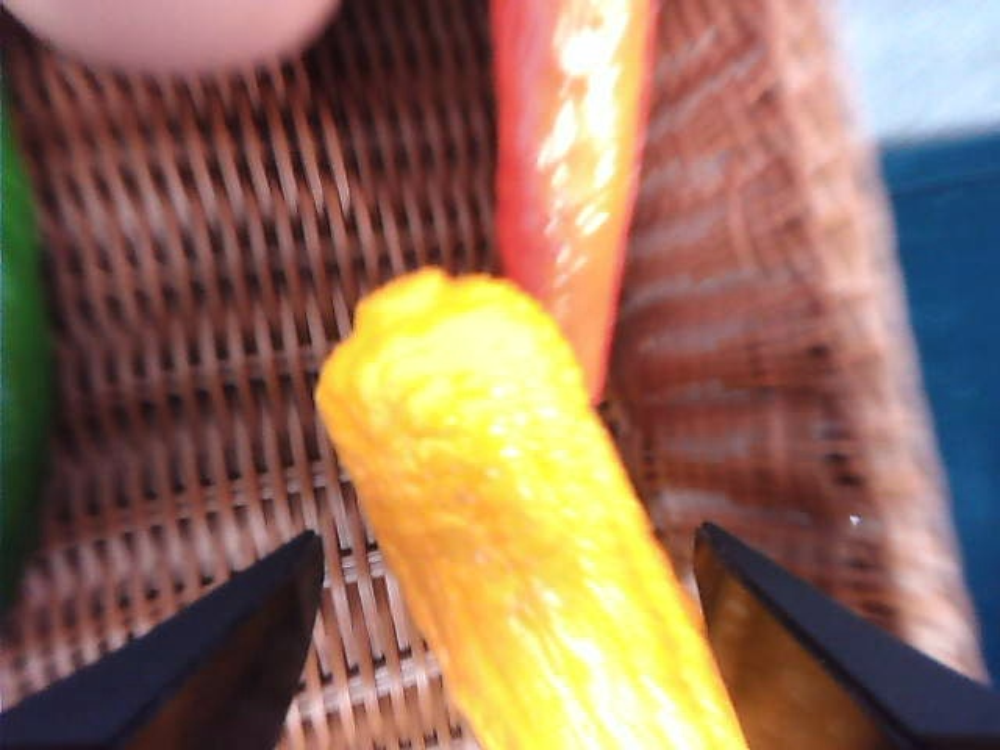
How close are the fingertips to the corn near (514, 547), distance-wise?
approx. 1.1 cm
